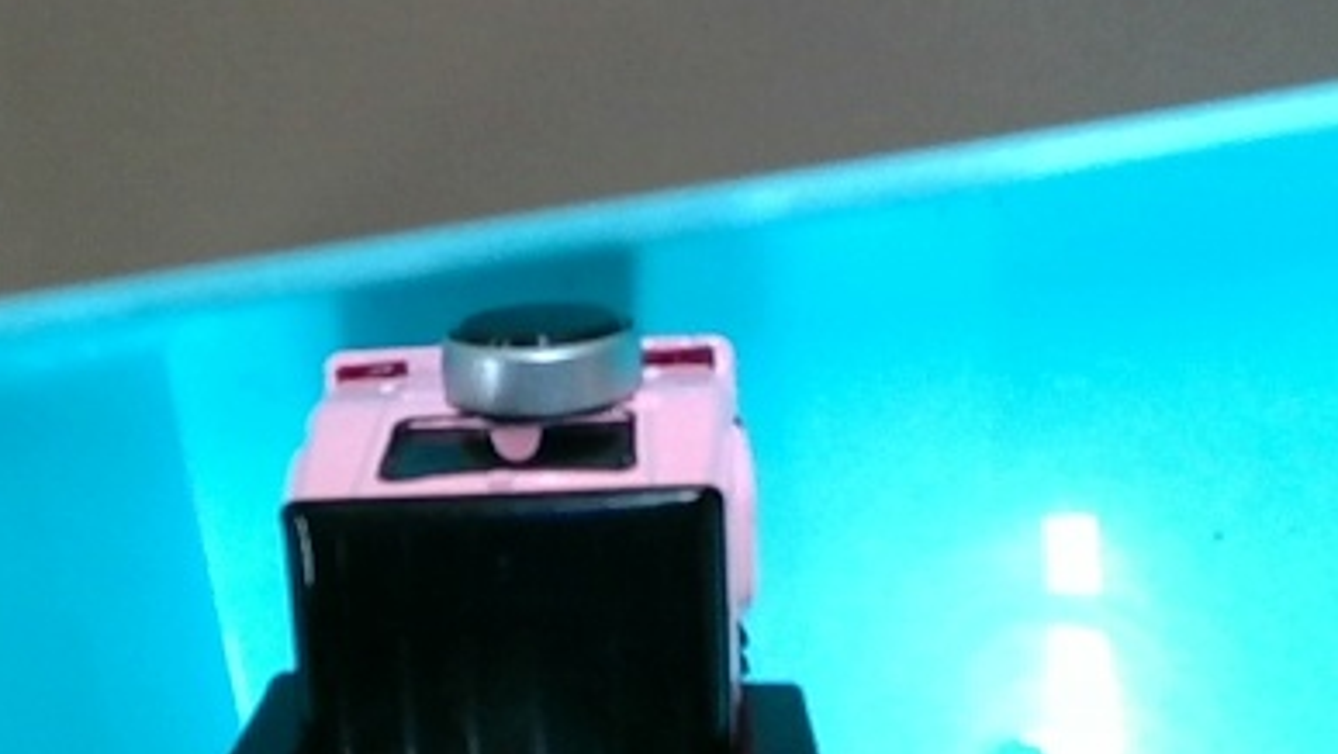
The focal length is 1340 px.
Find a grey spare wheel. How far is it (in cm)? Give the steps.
Pixel: (537, 357)
Endpoints: (444, 361), (641, 361)
Span in the image = 641 - 444 = 197 px
Actual span ≈ 2.1 cm
Distance = focal length * actual span / span in the image = 1340 * 2.1 / 197 = 14.3 cm
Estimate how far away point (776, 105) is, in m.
0.245
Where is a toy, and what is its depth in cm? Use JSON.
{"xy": [523, 541], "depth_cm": 13.2}
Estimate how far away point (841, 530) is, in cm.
25.1
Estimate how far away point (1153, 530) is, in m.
0.246
